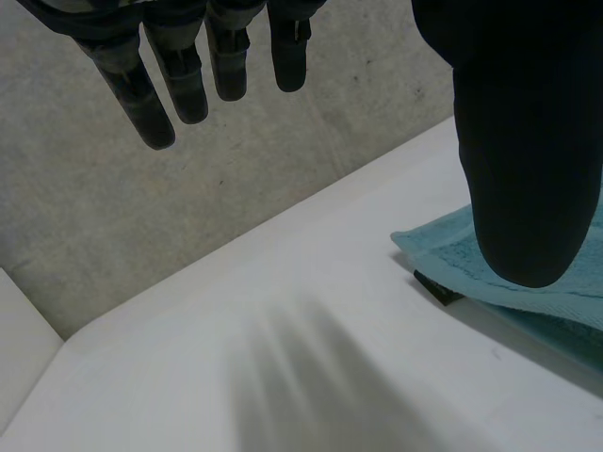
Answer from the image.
Depth reading at the spot at (314, 205)? Give it in inches. 24.7 inches.
I'd like the distance from the camera to the spot at (41, 228). Give it in inches. 22.8 inches.
The spot at (141, 261): more than 60 inches from the lens or not? (Y/N) N.
What's the camera depth reading for the spot at (306, 202)? Give it in inches. 26.3 inches.
